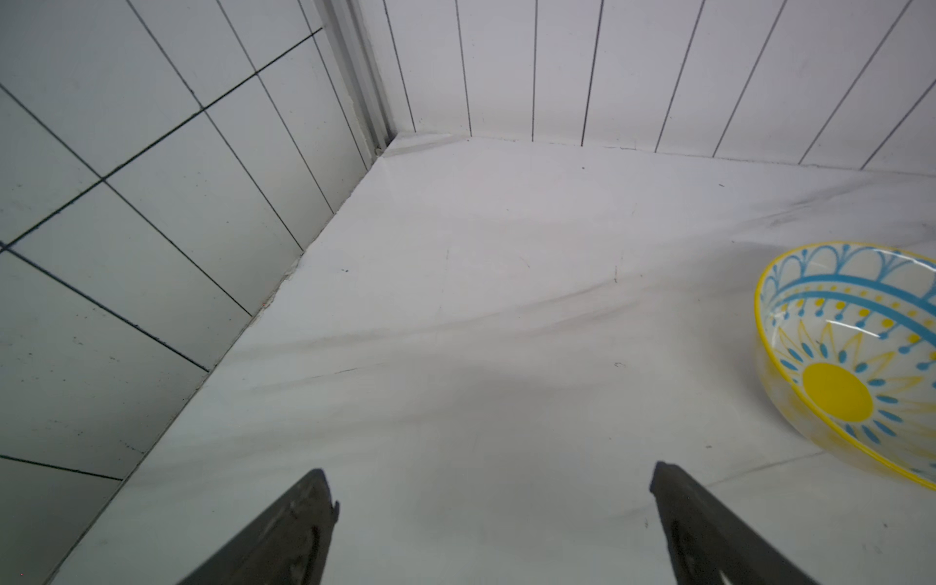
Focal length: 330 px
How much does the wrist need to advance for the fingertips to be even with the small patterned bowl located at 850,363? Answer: 0.082 m.
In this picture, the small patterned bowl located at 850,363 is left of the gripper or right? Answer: Right.
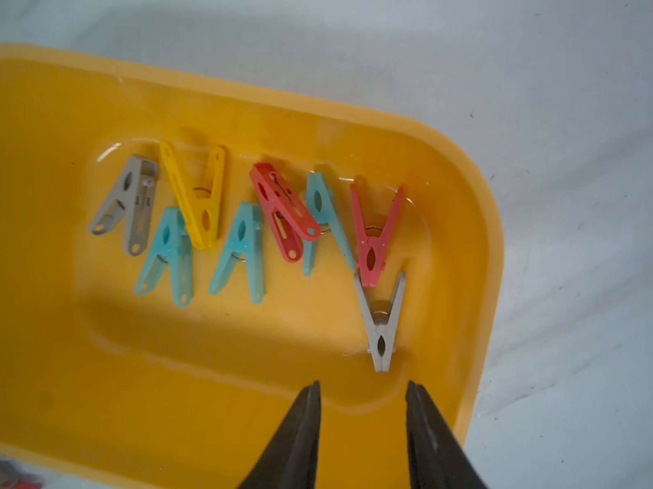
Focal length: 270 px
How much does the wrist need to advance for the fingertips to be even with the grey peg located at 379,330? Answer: 0.061 m.
